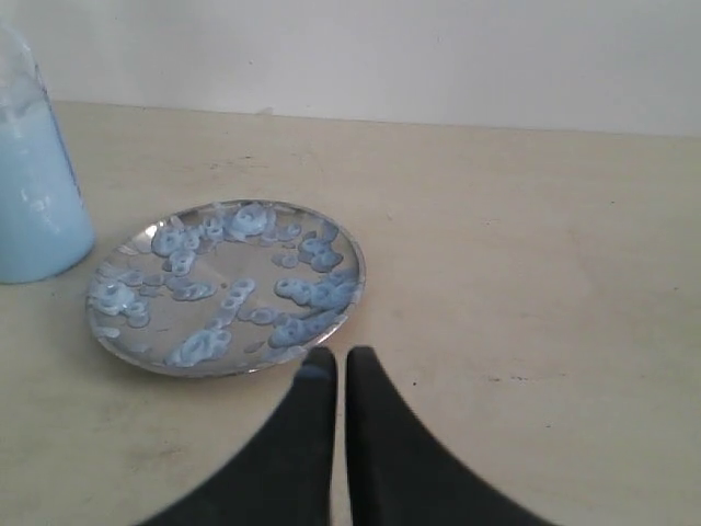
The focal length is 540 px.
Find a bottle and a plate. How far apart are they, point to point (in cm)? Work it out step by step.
Bottle: pixel (47, 235), depth ≈ 39.9 cm
Plate: pixel (230, 287), depth ≈ 39.7 cm
Difference across the image ≈ 13.9 cm
Depth difference = 39.9 − 39.7 = 0.2 cm
Straight-line distance = √(difference across the image² + depth difference²) = √(13.9² + 0.2²) = 13.9 cm
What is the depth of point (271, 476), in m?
0.07
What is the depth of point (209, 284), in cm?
40.1
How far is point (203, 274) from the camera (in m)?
0.41
